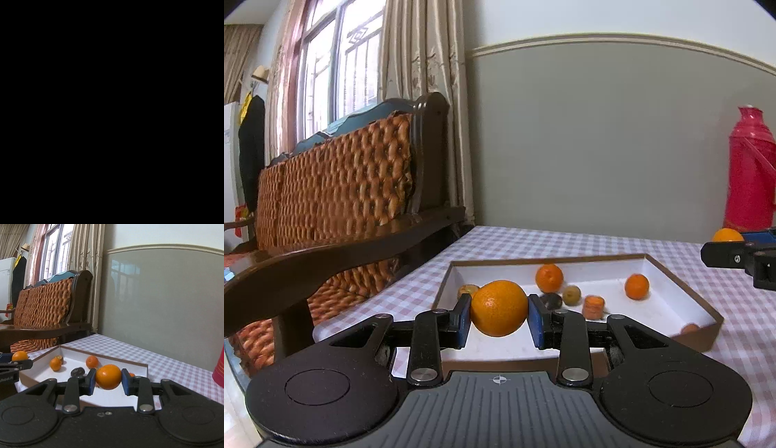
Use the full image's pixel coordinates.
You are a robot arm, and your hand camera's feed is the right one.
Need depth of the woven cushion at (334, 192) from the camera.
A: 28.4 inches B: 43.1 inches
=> A: 28.4 inches
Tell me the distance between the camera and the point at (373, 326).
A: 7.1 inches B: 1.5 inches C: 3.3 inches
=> C: 3.3 inches
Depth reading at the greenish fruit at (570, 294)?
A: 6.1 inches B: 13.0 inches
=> B: 13.0 inches
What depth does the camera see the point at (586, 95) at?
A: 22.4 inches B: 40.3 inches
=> A: 22.4 inches
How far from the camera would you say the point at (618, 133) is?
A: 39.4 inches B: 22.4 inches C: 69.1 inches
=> B: 22.4 inches
